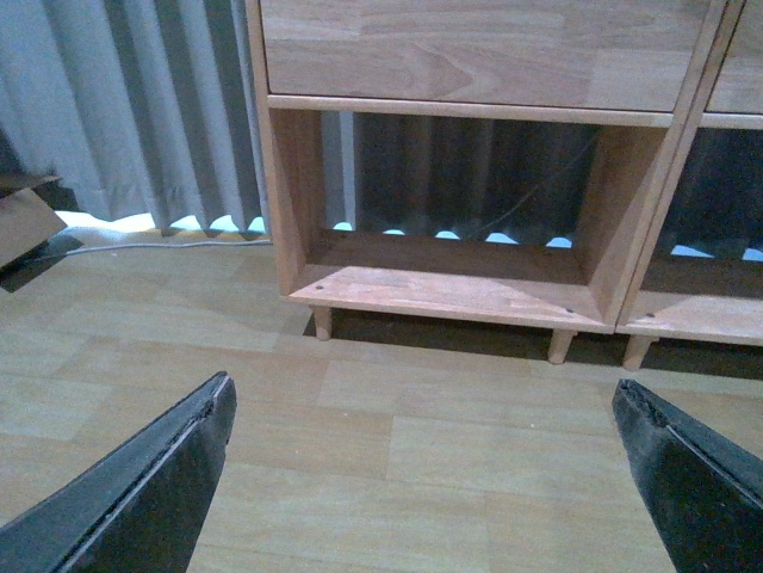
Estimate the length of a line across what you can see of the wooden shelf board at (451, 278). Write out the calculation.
Actual size ~ 55.4 cm
Edges: (305, 265), (588, 291)
Apparent size = sqrt((588 - 305)**2 + (291 - 265)**2) = 284 px
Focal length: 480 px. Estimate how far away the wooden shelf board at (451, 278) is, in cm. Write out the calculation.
Distance = focal length * actual size / apparent size = 480 * 55.4 / 284 = 93.6 cm
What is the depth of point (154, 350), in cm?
90.9
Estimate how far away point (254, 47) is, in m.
0.66
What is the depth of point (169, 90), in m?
1.02
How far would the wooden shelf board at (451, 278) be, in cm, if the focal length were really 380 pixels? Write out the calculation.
Distance = focal length * actual size / apparent size = 380 * 55.4 / 284 = 74.1 cm
